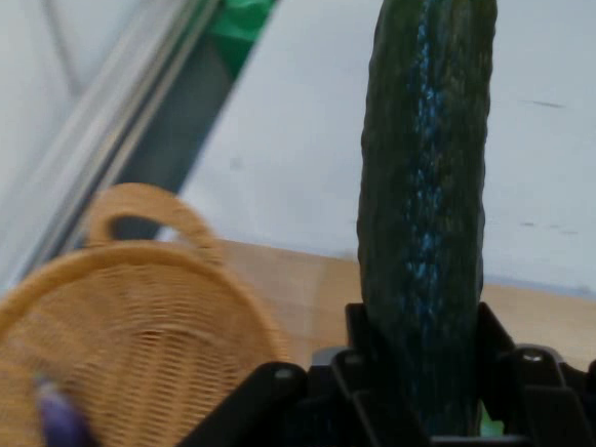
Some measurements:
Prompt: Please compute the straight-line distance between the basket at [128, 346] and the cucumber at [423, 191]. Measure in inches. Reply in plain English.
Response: Straight-line distance, the basket at [128, 346] to the cucumber at [423, 191]: 16.0 inches.

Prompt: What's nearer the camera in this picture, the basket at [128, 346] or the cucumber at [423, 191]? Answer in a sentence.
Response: In this photo, of the basket at [128, 346] and the cucumber at [423, 191], the one closer to the camera is the cucumber.

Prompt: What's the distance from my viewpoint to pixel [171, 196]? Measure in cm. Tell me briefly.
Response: The range from the camera to pixel [171, 196] is 44.7 centimetres.

